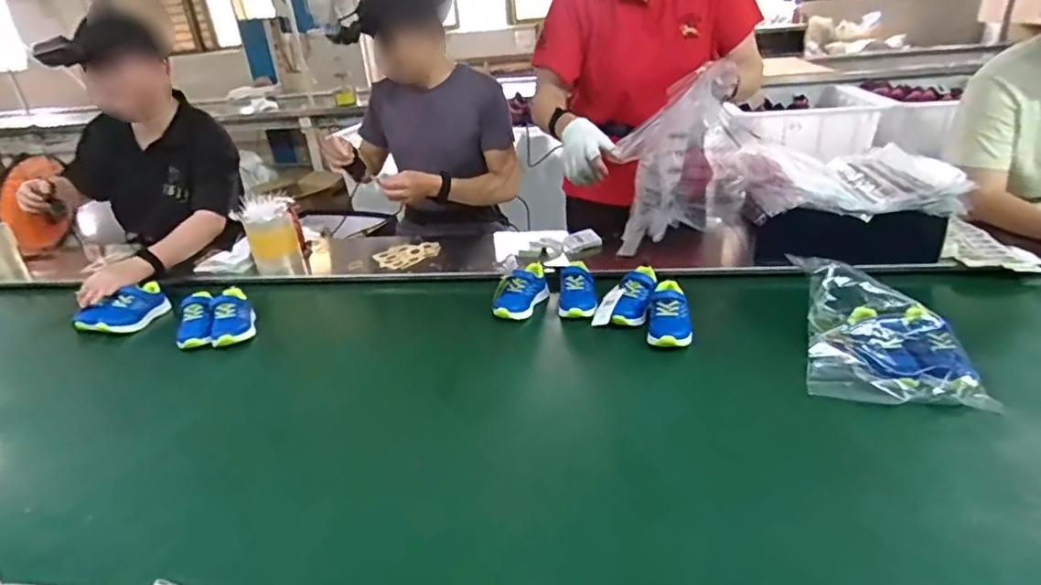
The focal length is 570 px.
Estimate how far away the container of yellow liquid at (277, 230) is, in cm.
139.2
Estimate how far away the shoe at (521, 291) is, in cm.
113.1
